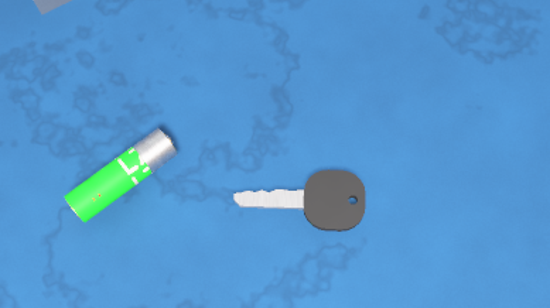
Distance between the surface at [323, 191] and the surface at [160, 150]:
7 centimeters
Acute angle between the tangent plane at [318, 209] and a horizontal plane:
0°
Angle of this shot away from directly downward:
21°
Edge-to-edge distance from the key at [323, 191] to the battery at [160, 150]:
3 centimeters
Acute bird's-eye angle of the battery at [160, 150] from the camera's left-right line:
39°
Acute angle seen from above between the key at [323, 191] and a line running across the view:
2°
